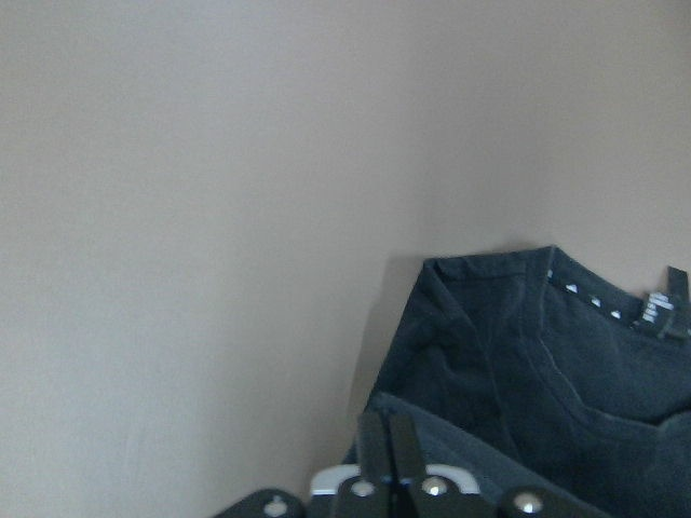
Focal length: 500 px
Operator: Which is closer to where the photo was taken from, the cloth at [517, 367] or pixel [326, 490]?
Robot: Pixel [326, 490].
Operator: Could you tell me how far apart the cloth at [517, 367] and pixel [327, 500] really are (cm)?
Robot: Approximately 24.9 cm.
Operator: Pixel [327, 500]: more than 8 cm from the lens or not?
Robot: Yes.
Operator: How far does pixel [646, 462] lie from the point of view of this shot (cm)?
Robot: Approximately 32.9 cm.
